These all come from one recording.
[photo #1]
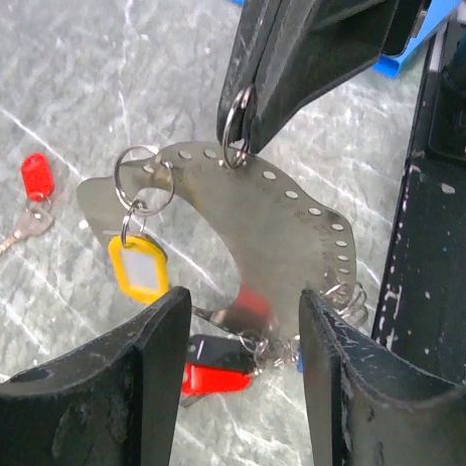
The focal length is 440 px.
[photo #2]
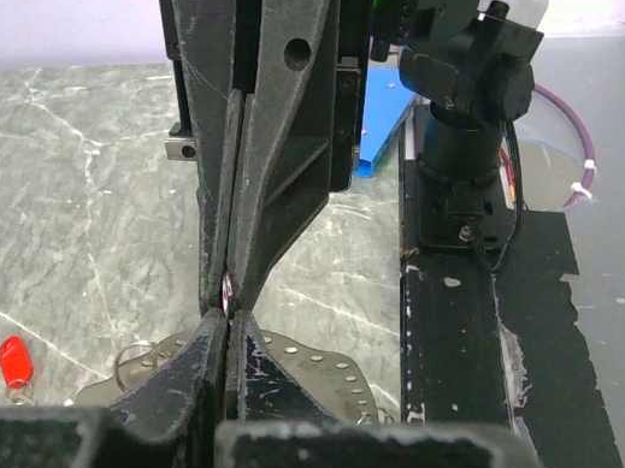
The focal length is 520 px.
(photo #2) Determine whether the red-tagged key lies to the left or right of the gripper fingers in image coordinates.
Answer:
left
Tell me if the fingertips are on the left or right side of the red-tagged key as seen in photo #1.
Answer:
right
